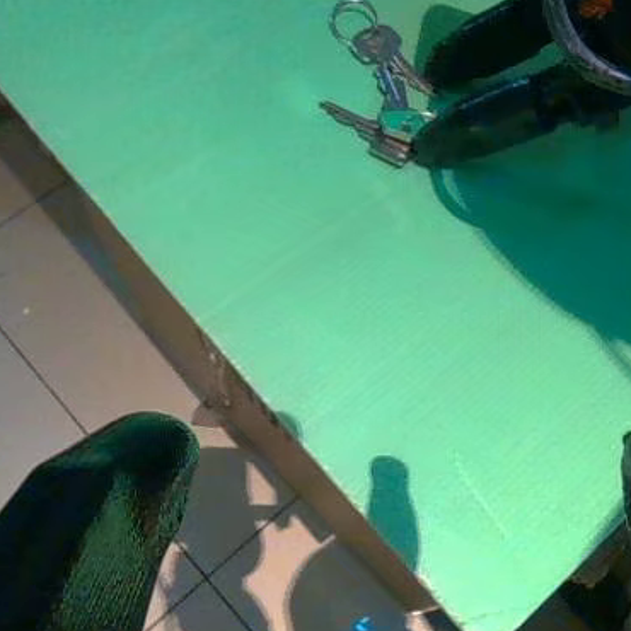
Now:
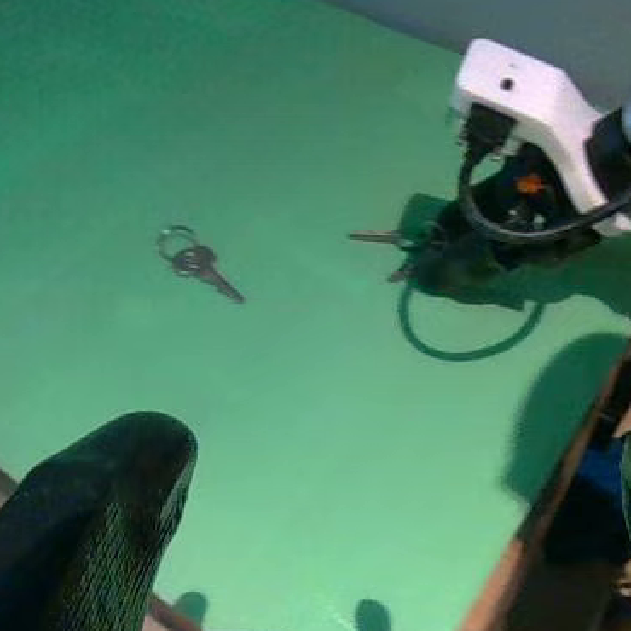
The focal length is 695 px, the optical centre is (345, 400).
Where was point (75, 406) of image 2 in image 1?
[225, 175]
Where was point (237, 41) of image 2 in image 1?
out of view
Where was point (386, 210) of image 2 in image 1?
hidden
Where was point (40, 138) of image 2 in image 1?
out of view
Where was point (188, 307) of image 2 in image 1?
[358, 96]
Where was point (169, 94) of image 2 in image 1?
out of view
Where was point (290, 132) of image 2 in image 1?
out of view
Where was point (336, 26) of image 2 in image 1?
out of view
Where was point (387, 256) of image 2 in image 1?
hidden
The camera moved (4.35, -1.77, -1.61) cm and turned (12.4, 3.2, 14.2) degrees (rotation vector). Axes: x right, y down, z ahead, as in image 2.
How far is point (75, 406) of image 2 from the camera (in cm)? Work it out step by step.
Match in image 1: (225, 175)
Lens distortion: small
Without the rotation = (225, 175) rotated by (-12.4, -3.2, -14.2) degrees = (158, 369)
Shift in x = 158 - 75 = 83 px
Pixels from centre = 158 - 345 = -187 px
Depth = (focal length · move right - pixels from centre · move ahead) / shift = (695 · 4.35 - (-187) · (-1.61)) / 83 = (3023.25 - 301.07) / 83 = 2722.18 / 83 = 32.8 cm
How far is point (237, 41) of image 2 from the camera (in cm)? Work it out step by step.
Match in image 1: out of view, so can't triangulate
Estimated depth ≈ 51.2 cm
